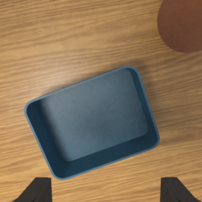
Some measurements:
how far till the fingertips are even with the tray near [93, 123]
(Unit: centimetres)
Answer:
~10 centimetres
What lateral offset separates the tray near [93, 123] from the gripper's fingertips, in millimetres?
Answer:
left: 15 millimetres
